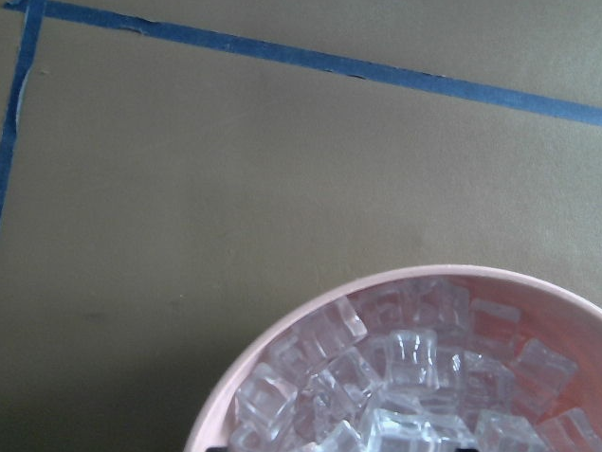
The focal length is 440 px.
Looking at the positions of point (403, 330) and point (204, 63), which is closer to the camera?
point (403, 330)

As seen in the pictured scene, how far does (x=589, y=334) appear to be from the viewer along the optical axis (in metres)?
0.179

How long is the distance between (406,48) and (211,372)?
0.731ft

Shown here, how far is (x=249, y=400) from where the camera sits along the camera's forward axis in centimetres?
19.9

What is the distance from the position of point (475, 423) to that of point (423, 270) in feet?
0.302

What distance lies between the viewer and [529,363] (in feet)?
0.681

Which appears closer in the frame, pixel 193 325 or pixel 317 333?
pixel 317 333

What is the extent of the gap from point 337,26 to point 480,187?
0.126 m

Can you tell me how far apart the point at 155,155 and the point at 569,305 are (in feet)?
0.723

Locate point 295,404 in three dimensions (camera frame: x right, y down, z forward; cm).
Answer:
(-0.3, 8.4, 20.6)

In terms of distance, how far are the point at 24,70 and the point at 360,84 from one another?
19.8cm

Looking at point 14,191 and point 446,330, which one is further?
point 14,191

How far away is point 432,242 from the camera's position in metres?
0.258

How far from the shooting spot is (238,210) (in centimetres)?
25.9

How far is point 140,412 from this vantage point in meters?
0.263

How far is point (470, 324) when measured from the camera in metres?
0.204

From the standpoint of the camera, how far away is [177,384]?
0.262 meters

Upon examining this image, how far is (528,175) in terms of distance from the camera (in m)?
0.257

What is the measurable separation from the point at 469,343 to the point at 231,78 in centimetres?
19.2

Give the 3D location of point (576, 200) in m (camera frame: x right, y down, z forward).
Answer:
(0.162, -0.015, 0.257)

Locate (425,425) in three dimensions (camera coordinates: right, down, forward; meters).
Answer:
(0.055, 0.089, 0.196)
